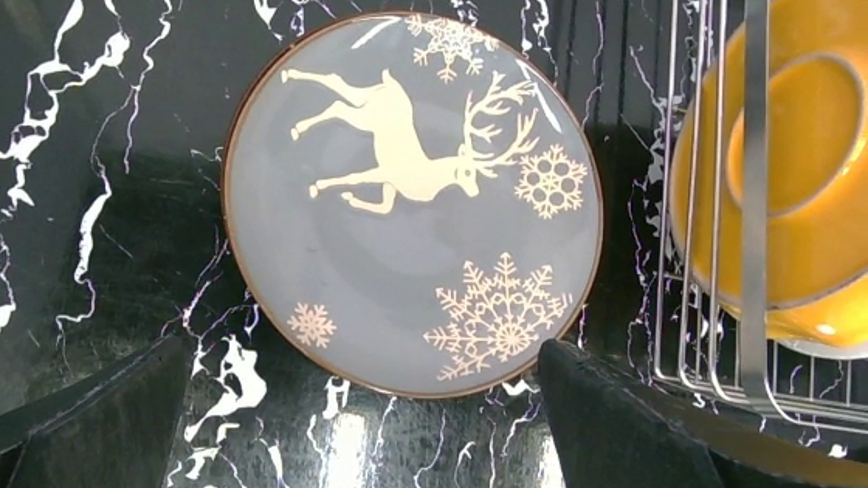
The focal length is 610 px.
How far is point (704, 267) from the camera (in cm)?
32.7
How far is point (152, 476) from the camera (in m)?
0.127
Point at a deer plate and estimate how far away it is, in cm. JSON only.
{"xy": [413, 205], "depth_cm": 34.0}
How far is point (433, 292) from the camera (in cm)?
33.3
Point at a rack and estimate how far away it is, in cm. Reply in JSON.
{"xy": [757, 151], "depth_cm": 28.9}
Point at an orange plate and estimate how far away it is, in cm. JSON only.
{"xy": [806, 149], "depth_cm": 27.6}
